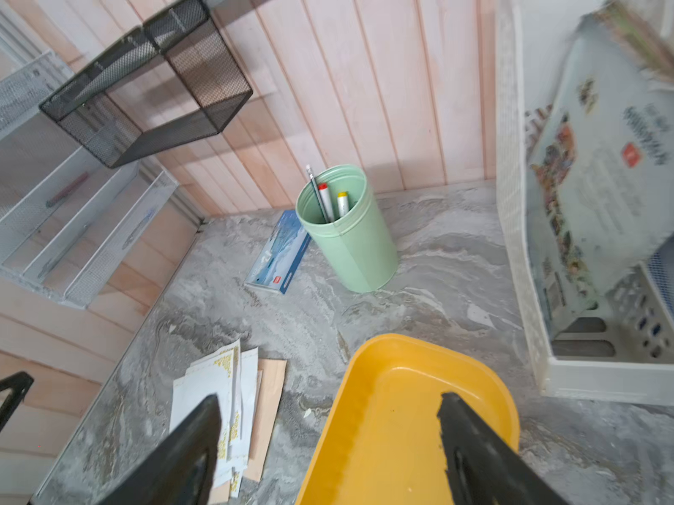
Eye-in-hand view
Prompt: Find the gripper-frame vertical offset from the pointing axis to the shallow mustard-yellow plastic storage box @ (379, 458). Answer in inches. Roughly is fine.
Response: 10 down

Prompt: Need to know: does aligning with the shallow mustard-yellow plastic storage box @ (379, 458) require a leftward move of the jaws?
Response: no

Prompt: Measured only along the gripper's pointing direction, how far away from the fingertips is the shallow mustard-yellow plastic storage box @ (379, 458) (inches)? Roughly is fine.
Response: 5

